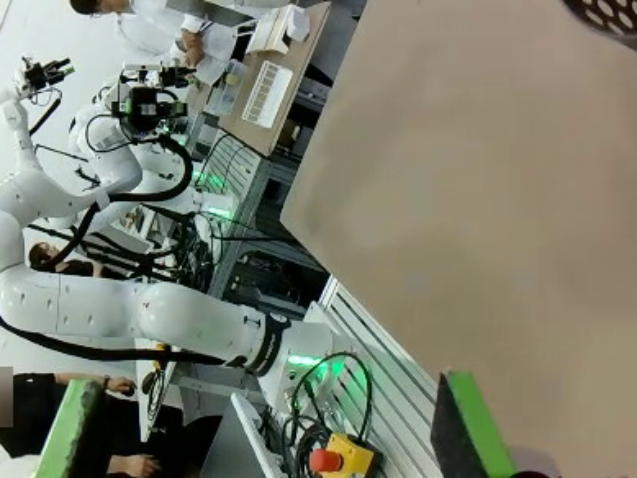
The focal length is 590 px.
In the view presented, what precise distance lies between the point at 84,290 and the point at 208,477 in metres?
0.726

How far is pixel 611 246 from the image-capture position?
1.596 ft

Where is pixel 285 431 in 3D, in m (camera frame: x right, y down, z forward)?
(-0.061, 0.389, 1.157)

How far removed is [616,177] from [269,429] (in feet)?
3.249

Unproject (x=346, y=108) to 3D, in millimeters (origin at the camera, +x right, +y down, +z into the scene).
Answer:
(57, -254, 1143)

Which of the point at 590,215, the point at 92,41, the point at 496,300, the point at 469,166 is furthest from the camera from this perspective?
the point at 92,41

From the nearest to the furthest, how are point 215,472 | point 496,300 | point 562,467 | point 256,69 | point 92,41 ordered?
point 562,467, point 496,300, point 215,472, point 256,69, point 92,41

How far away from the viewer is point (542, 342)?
20.75 inches

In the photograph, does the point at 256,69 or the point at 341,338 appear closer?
the point at 341,338

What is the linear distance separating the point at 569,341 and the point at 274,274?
7.256 feet

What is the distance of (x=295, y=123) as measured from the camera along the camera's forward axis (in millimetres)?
2290

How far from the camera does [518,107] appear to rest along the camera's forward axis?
0.666 m

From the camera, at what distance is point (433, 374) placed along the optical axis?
0.654 m

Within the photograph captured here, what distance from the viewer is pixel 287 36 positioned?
2.335 m

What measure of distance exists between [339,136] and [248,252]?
1.251 metres

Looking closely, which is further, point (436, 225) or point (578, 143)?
point (436, 225)

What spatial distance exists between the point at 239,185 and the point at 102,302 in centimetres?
134.3

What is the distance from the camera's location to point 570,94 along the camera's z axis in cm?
58.9

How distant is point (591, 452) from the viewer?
0.432m

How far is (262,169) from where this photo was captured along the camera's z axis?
7.032ft

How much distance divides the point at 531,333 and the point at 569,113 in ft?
0.759

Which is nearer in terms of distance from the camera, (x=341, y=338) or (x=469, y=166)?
(x=469, y=166)

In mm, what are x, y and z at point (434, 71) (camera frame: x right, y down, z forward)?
(180, -253, 867)
